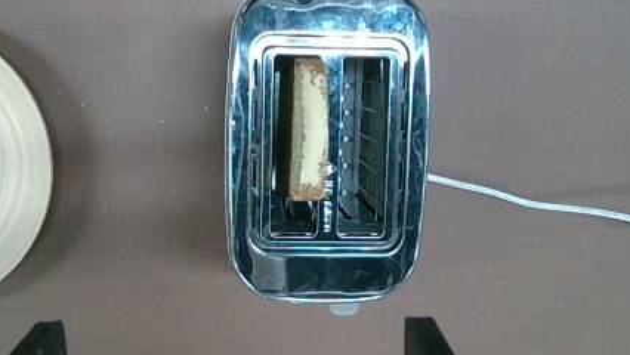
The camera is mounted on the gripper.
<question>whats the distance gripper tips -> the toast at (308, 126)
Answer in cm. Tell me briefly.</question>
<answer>That's about 26.6 cm.</answer>
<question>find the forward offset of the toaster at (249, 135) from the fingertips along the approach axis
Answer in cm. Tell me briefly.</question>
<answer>Around 27.0 cm forward.</answer>
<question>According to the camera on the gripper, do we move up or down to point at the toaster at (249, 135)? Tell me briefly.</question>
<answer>I'd say up.</answer>
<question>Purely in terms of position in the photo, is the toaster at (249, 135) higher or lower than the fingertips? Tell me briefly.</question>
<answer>In the photo, the toaster at (249, 135) appears higher than the fingertips.</answer>
